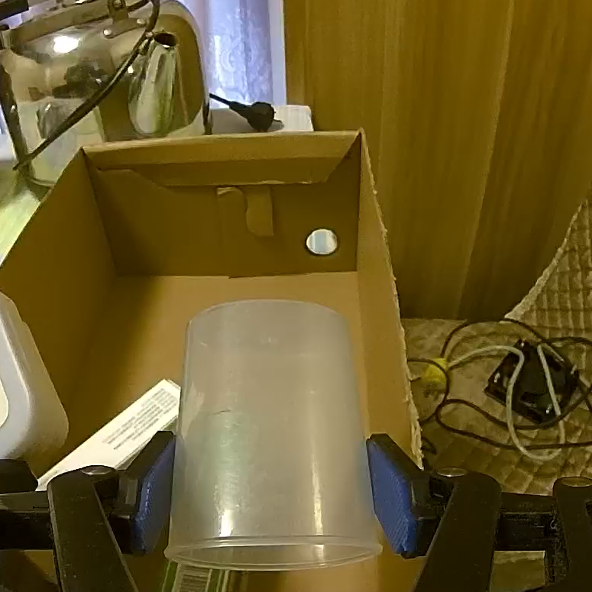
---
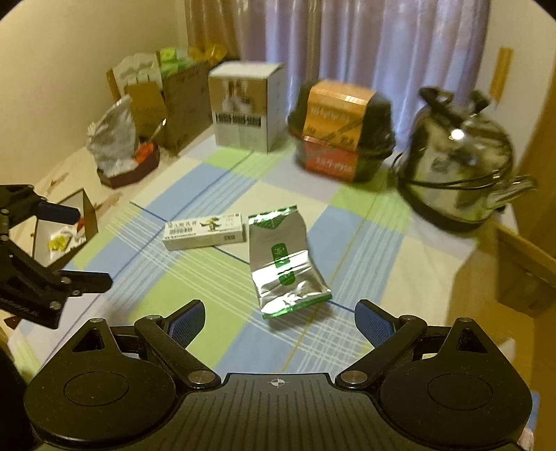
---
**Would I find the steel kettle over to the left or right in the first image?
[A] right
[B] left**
B

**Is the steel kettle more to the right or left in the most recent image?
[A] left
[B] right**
B

